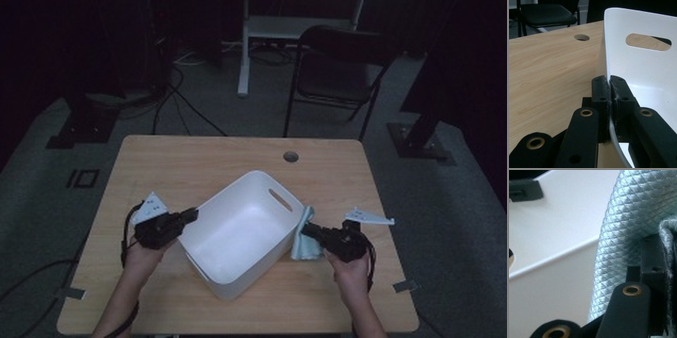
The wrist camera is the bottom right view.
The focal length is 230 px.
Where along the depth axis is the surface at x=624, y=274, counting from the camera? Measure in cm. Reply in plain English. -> The camera depth at the surface at x=624, y=274 is 10 cm.
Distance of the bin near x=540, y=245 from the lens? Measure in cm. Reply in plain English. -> The z-distance from the camera to the bin near x=540, y=245 is 35 cm.
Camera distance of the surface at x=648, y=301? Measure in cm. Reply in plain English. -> Seen from the camera, the surface at x=648, y=301 lies at a depth of 6 cm.
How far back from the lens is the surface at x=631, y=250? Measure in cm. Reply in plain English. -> The distance from the camera to the surface at x=631, y=250 is 10 cm.
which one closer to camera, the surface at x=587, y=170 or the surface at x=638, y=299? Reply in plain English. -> The surface at x=587, y=170 and the surface at x=638, y=299 differ in depth, and the closer of them is the surface at x=638, y=299.
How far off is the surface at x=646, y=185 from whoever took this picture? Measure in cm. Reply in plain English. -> Seen from the camera, the surface at x=646, y=185 lies at a depth of 8 cm.
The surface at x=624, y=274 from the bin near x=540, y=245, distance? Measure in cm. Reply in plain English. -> A straight line from the surface at x=624, y=274 to the bin near x=540, y=245 would be 27 cm long.
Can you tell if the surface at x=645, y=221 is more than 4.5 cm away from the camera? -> yep
